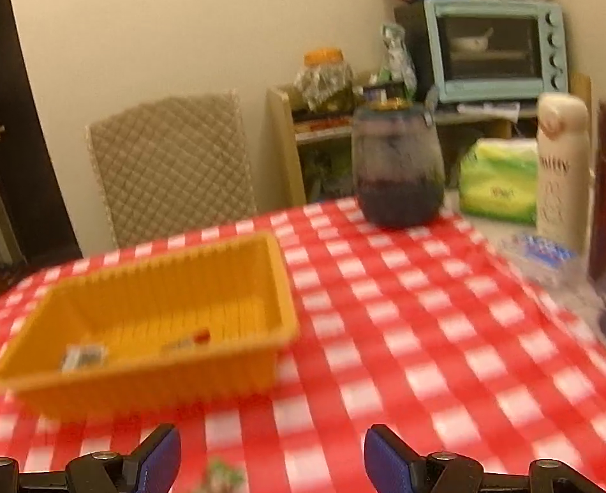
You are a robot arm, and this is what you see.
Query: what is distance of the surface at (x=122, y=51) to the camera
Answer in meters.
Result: The distance from the camera to the surface at (x=122, y=51) is 1.37 m.
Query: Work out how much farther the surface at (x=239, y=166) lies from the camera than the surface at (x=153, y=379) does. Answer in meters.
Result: The additional distance from the camera to the surface at (x=239, y=166), beyond the surface at (x=153, y=379), is 0.98 m.
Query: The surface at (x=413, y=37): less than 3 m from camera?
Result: Yep.
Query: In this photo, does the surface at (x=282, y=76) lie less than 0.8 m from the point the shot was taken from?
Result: Nope.
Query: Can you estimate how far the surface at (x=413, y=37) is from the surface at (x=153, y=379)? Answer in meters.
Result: Between the surface at (x=153, y=379) and the surface at (x=413, y=37), the distance is 1.29 m.
